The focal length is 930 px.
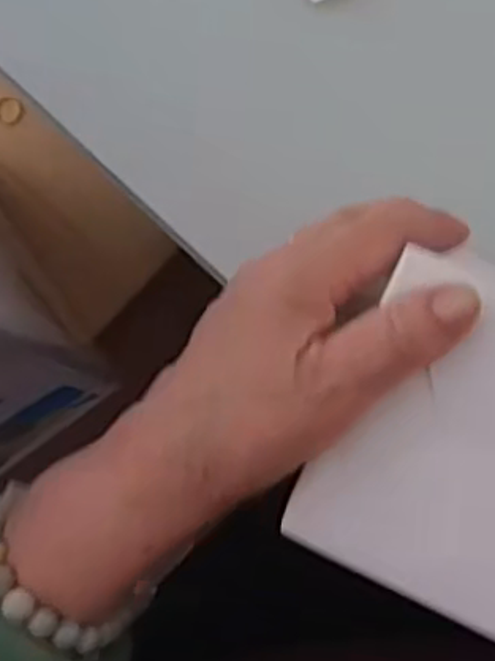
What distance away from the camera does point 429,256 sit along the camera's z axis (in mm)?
306

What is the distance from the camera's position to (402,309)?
288mm

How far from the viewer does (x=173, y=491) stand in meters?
0.29

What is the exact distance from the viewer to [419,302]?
11.33 inches

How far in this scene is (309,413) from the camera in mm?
286

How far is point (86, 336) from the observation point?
2.175 ft

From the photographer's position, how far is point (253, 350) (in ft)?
0.96

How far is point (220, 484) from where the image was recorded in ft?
0.96

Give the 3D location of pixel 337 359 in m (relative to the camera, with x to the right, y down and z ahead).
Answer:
(0.029, 0.009, 0.288)

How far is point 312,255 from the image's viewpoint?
31.4cm
